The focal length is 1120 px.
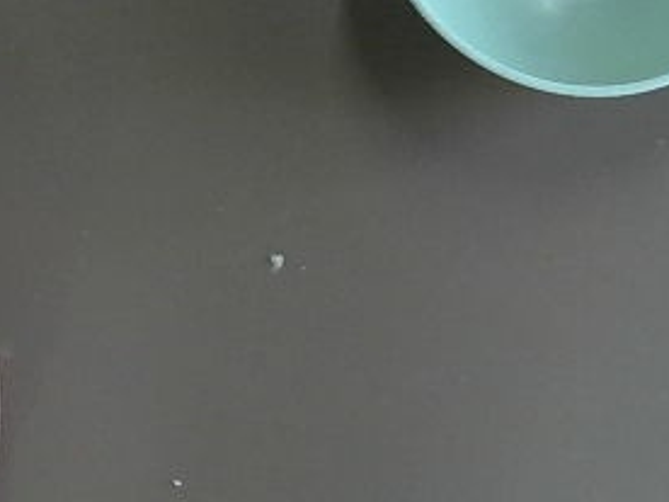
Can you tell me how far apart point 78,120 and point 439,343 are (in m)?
0.148

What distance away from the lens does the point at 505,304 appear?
1.262ft

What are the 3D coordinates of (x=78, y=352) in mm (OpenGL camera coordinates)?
(-87, -34, -400)

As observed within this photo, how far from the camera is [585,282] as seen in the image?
382mm

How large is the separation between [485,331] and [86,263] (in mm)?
140

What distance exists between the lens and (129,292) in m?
0.399

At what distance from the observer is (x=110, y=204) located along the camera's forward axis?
40.0 cm

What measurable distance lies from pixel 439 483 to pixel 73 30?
0.664ft

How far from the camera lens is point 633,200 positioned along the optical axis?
1.247 ft

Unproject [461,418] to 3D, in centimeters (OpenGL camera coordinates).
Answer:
(4.4, -5.7, -38.6)

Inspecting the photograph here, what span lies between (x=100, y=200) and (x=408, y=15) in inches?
4.91

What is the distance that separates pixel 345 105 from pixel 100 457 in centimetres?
14.6

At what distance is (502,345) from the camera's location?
38.5 centimetres

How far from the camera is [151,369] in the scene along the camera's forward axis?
0.398 m

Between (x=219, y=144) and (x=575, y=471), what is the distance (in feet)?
0.547

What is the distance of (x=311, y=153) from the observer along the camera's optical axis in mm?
392

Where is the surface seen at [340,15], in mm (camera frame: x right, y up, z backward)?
(2, 83, -392)

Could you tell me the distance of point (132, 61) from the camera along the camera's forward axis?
1.310 ft
